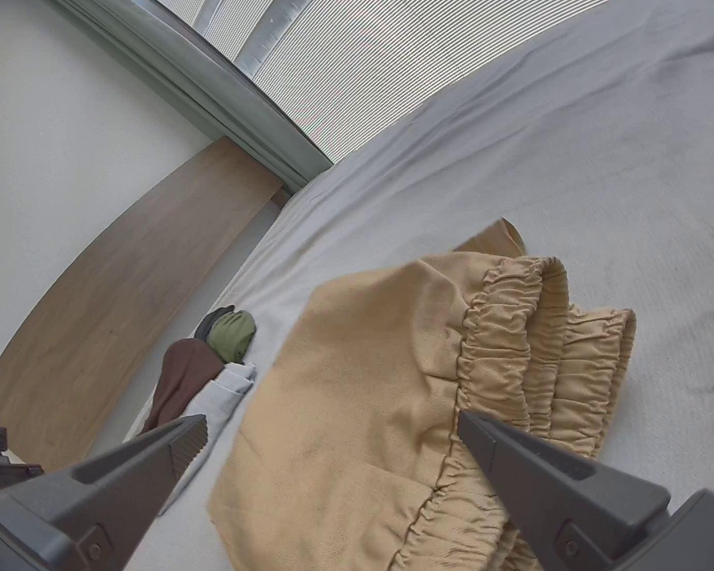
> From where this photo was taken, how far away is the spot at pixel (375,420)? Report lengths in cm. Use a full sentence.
The distance between the lens and the spot at pixel (375,420) is 13.1 cm.
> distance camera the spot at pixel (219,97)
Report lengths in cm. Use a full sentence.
The spot at pixel (219,97) has a depth from the camera of 92.2 cm.
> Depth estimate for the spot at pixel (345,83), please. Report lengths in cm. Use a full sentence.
The spot at pixel (345,83) appears at a camera distance of 93.7 cm.
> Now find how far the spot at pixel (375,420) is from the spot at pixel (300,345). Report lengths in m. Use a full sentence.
distance from the spot at pixel (300,345) to the spot at pixel (375,420) is roughly 0.111 m
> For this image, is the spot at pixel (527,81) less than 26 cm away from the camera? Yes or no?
no
